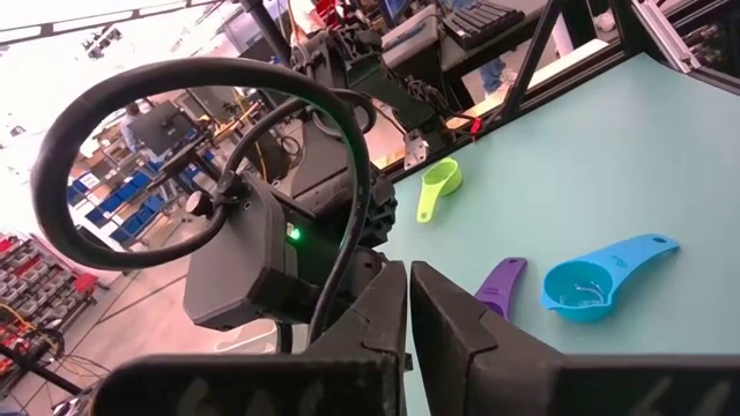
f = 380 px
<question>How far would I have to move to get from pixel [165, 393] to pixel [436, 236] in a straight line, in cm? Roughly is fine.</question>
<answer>54 cm.</answer>
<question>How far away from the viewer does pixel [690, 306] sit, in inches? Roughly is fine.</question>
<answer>12 in.</answer>
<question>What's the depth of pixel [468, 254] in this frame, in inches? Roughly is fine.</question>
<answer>20 in.</answer>
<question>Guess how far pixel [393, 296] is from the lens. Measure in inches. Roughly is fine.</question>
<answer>3 in.</answer>
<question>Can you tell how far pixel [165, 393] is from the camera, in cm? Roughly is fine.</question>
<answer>4 cm.</answer>
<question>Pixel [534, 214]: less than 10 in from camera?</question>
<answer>No.</answer>
